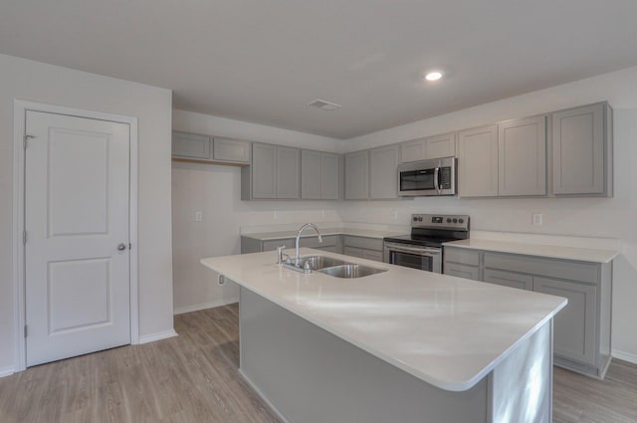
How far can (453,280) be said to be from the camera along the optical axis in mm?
1814

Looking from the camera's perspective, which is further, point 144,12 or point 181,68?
point 181,68

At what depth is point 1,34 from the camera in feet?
6.73

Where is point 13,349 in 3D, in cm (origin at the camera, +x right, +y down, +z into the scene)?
(-239, 108, 240)

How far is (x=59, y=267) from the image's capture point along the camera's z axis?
8.43 feet

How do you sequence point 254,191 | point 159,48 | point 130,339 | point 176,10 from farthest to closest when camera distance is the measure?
point 254,191
point 130,339
point 159,48
point 176,10

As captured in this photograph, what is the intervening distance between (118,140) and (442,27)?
278 centimetres

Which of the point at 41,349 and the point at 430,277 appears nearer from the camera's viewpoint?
the point at 430,277

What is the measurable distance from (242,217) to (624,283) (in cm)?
405

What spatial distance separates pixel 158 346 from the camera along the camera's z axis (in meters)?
2.85

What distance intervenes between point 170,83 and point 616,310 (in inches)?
175

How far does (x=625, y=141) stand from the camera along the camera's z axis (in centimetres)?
258

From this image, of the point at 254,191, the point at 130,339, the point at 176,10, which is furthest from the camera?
the point at 254,191

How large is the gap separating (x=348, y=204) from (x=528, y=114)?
111 inches

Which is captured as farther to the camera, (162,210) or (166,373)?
(162,210)

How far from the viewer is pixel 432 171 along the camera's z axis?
3.64 m

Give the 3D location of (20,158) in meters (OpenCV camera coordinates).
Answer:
(-2.34, -0.41, 2.40)

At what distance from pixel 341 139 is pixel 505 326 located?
457cm

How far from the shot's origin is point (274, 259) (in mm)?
2436

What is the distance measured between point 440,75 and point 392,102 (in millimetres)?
751

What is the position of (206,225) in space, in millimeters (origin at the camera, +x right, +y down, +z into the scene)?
(-1438, 179, 3934)

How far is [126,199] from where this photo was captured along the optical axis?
2.83m

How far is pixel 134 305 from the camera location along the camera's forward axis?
2871 millimetres
